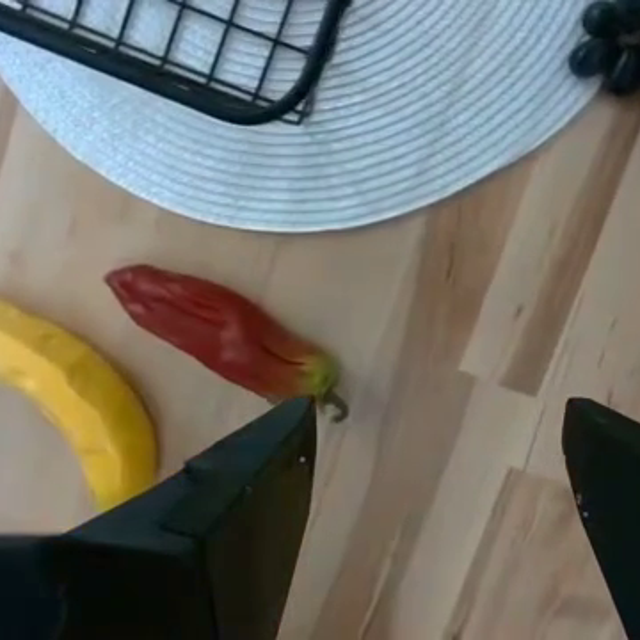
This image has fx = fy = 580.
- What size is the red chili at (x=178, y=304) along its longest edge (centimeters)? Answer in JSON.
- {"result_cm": 13.7}
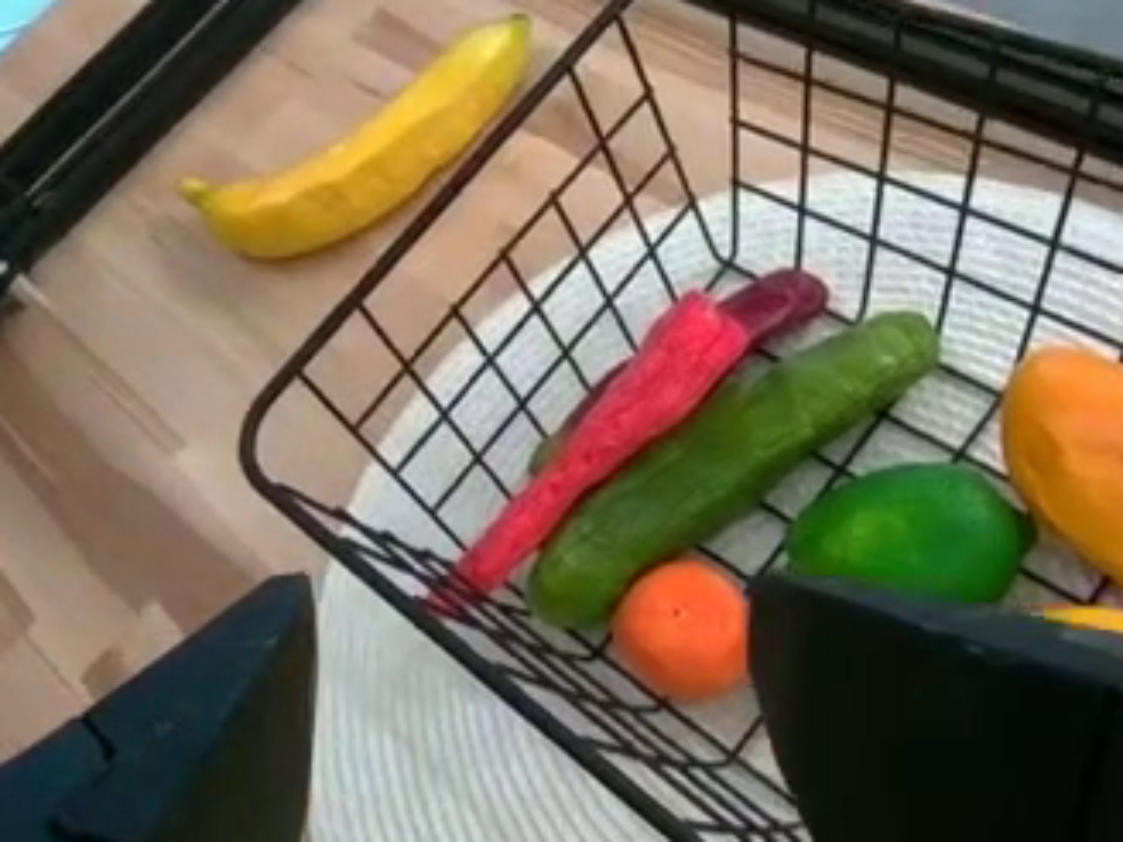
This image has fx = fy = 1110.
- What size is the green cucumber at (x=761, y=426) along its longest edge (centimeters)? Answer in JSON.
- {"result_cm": 16.3}
